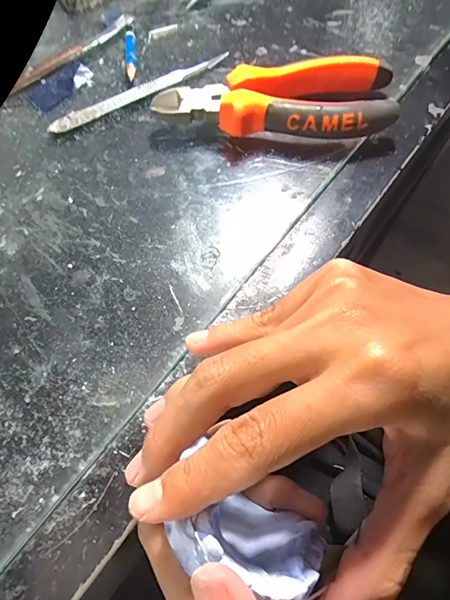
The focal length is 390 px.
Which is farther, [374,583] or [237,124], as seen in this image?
[237,124]

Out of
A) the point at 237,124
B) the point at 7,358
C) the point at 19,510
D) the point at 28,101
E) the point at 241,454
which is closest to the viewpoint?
the point at 241,454

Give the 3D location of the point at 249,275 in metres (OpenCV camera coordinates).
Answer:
(0.014, -0.014, 0.220)

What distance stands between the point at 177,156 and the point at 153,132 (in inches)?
1.17

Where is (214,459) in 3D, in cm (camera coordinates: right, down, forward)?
(-0.3, 4.5, 11.2)

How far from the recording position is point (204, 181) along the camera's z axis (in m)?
0.246

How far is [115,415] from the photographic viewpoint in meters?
0.191

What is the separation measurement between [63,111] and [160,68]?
0.078m

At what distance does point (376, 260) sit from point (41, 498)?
1127 mm

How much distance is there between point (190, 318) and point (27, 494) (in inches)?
4.32

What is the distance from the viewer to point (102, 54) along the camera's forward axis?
11.71 inches

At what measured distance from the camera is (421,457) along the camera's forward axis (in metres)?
0.125

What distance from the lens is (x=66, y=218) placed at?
23.9 centimetres

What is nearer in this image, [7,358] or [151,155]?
[7,358]

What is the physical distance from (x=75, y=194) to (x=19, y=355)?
4.11 inches

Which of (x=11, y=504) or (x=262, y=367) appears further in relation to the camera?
(x=11, y=504)

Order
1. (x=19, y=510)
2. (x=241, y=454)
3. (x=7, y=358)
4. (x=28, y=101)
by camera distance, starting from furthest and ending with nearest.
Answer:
(x=28, y=101), (x=7, y=358), (x=19, y=510), (x=241, y=454)

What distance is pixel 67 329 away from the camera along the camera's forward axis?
0.680 feet

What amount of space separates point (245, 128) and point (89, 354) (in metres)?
0.163

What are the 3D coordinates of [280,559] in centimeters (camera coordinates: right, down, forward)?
(1.8, 8.5, 12.8)

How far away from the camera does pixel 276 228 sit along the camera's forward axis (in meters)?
0.232

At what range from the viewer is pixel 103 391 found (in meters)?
0.196

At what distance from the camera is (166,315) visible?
21.2 centimetres
